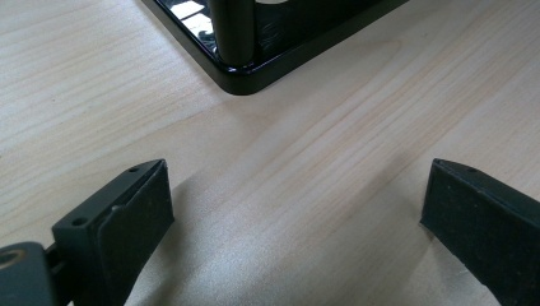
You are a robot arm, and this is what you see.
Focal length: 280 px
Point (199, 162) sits 0.109 metres from the camera.
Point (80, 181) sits 0.105 metres from the camera.
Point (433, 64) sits 0.132 metres from the camera.
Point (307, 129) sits 0.115 metres from the camera.
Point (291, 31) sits 0.126 metres from the camera.
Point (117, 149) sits 0.111 metres from the camera.
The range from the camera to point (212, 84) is 0.126 metres.
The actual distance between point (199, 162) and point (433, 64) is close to 0.118 metres.
